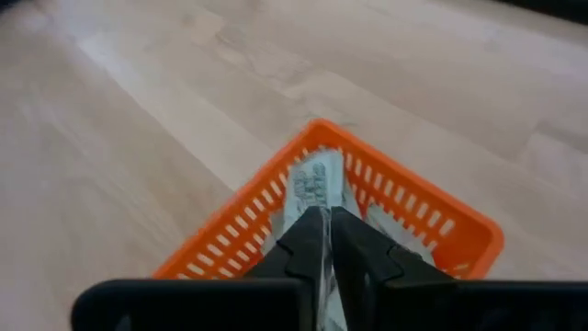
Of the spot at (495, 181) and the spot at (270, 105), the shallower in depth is the spot at (495, 181).
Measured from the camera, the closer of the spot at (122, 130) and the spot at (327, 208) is the spot at (327, 208).
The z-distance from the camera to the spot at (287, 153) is 6.7 in.
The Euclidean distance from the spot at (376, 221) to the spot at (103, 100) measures 12.1 in.
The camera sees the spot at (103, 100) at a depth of 12.5 in.
